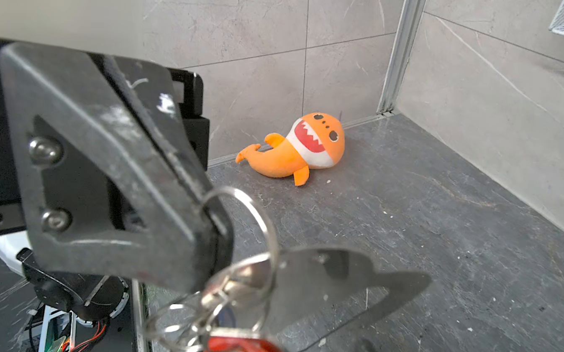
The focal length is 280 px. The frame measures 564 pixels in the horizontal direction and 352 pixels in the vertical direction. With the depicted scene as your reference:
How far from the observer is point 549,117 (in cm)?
51.1

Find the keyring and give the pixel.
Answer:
(237, 282)

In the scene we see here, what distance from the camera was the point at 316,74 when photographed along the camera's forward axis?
721 millimetres

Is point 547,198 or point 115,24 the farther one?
point 547,198

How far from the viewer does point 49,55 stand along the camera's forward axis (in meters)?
0.08

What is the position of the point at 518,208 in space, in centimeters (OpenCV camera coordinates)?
(46.2, 6.1, 53.9)

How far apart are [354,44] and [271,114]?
0.27m

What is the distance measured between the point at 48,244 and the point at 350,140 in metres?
0.67

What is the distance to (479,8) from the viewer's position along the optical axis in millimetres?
589

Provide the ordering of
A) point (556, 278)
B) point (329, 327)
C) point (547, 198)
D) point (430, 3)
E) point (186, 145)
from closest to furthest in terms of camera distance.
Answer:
point (186, 145), point (329, 327), point (556, 278), point (547, 198), point (430, 3)

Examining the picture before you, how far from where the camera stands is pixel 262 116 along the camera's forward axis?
72.1cm

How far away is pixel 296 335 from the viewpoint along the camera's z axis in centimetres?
37.6

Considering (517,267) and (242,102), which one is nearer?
(517,267)

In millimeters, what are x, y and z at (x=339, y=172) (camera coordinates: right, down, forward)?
(127, -7, 621)

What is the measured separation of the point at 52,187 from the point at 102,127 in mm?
34

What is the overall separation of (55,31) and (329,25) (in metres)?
0.66

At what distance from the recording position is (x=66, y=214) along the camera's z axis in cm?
9.0

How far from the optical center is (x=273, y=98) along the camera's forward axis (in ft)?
2.32

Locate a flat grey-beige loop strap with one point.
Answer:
[307, 291]
